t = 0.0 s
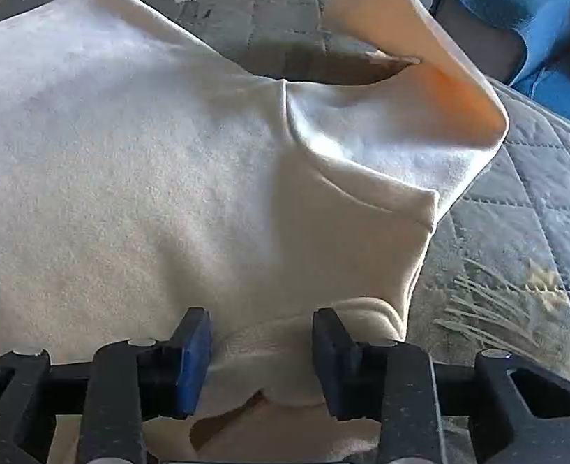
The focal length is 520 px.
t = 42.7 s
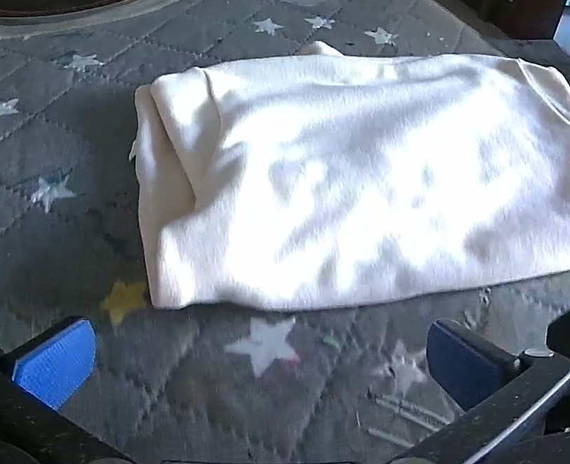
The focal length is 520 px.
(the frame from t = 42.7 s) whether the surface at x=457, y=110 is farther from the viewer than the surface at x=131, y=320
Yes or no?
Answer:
Yes.
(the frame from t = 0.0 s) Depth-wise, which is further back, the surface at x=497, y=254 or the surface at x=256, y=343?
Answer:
The surface at x=497, y=254.
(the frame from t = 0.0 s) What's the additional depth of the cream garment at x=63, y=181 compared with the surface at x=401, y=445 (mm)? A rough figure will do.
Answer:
144 mm.
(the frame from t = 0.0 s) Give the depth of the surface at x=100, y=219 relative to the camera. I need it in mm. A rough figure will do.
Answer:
199 mm.
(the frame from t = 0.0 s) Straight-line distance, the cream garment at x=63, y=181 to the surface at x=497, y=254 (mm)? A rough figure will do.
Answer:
197 mm.
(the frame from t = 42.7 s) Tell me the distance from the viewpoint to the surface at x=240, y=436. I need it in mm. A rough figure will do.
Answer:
171 mm.
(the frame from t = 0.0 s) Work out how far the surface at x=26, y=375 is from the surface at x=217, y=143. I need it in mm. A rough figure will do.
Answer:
173 mm.
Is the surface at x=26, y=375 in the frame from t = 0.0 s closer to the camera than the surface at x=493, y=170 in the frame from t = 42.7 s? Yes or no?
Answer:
Yes.
